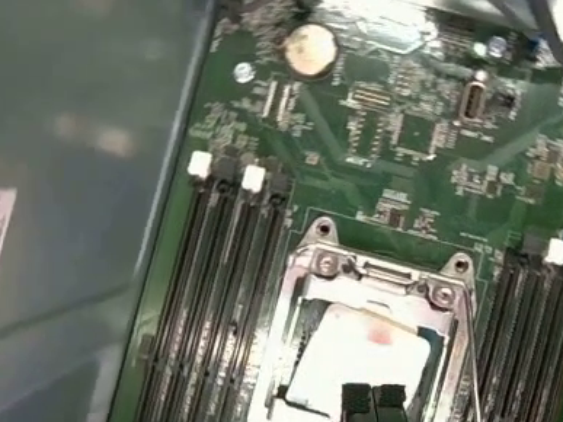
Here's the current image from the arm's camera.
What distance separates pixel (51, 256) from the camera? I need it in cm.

Approximately 15.8 cm.

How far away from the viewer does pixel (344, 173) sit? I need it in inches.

Estimated at 8.9 in.

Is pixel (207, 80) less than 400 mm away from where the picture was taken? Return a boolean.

true

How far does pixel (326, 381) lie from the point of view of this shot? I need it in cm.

Approximately 22.0 cm.

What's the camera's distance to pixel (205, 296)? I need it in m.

I'd estimate 0.230 m.

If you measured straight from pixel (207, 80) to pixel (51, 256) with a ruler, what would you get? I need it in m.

I'd say 0.102 m.

